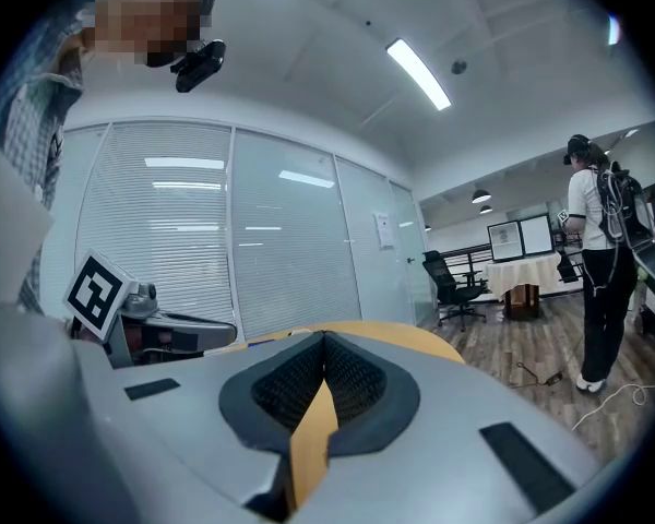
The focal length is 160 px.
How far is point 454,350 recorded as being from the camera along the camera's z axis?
1.388ft

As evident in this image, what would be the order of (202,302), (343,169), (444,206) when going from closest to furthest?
(202,302), (343,169), (444,206)

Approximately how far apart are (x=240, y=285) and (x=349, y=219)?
119.4cm

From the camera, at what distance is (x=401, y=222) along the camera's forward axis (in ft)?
7.656

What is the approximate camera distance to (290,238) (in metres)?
1.246

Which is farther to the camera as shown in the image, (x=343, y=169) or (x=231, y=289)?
(x=343, y=169)

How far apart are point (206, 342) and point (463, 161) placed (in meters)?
3.652

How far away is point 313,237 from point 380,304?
1.059 metres

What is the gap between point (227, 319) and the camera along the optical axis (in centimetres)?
90.6

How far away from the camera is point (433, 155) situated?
2.466 m

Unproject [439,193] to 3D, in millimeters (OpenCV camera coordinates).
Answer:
(2067, -1233, 2547)

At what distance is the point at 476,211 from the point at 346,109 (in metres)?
4.817

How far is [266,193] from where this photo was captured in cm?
116.7

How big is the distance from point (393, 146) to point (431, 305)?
10.225 ft

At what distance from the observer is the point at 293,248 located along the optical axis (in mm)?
1250

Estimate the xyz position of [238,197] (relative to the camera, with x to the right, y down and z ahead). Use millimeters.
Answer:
(-634, -457, 1036)

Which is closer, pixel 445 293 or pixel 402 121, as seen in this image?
pixel 445 293

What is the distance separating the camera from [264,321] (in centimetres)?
105.2

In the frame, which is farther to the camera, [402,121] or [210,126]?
[402,121]

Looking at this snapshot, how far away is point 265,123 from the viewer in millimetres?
1211

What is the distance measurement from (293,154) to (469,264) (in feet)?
10.287

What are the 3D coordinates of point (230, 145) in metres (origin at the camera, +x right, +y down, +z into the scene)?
(-0.758, -0.899, 1.002)

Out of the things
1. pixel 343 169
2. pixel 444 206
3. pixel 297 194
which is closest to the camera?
pixel 297 194
